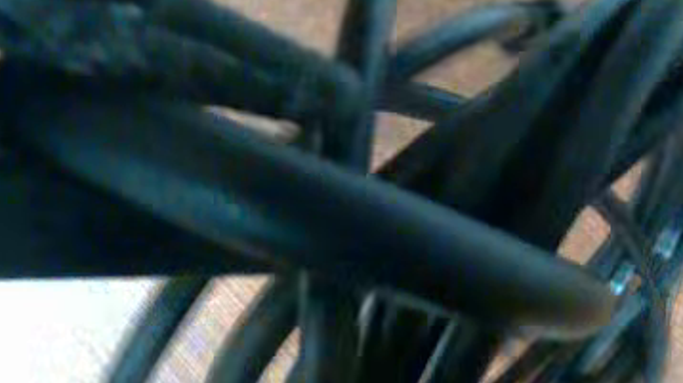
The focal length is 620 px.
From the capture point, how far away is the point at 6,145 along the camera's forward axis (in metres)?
0.039

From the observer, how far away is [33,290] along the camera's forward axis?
1.067 feet

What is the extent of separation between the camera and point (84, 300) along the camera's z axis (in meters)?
0.318

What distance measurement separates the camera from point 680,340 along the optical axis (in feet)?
0.853

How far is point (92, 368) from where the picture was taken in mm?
309

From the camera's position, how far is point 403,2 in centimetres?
32.4

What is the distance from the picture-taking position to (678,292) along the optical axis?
0.264 m

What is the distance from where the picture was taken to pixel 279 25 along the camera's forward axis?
335 millimetres
